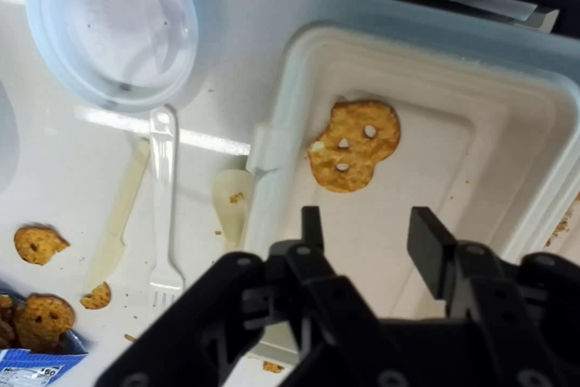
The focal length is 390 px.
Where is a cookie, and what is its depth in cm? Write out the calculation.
Pixel: (358, 148)
Edge pixels: (327, 190), (380, 101)
Size in pixels = √((380 - 327)² + (190 - 101)²) = 104 px
Actual size ≈ 6.2 cm
Depth = focal length · actual size / size in pixels = 390 · 6.2 / 104 = 23.2 cm
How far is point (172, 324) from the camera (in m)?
0.093
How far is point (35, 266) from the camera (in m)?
0.315
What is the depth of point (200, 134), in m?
0.246
